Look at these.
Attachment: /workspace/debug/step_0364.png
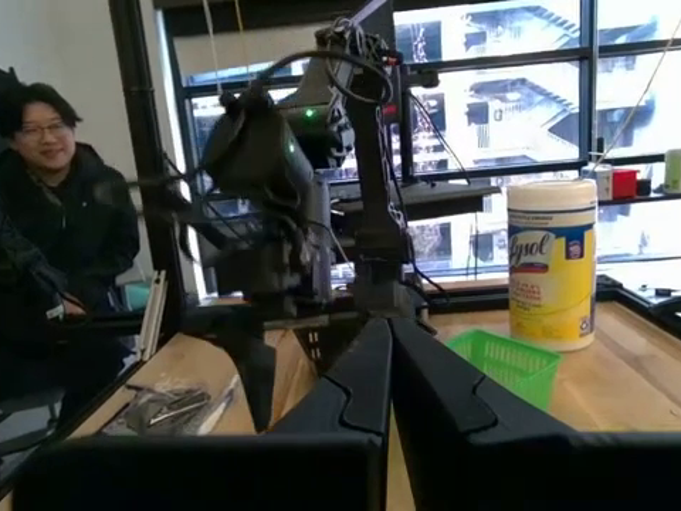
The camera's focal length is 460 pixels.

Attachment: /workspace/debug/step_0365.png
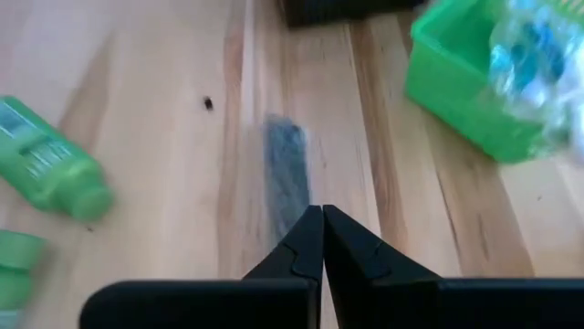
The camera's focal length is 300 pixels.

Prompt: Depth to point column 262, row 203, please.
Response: around 0.18 meters

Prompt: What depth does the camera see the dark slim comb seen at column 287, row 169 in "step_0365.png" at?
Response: around 0.19 meters

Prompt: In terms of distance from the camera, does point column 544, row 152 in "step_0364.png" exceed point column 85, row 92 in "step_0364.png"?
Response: yes

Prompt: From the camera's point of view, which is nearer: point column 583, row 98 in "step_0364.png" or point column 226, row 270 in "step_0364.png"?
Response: point column 226, row 270 in "step_0364.png"

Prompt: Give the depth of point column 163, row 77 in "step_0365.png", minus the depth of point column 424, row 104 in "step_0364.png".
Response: -3.28 meters

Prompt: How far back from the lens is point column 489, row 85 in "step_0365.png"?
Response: around 0.15 meters

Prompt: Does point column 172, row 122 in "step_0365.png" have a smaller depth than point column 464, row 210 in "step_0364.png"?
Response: yes

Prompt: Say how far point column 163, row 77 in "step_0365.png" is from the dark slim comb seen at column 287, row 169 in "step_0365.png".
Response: around 0.12 meters

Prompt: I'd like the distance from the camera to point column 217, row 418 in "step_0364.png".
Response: around 0.50 meters

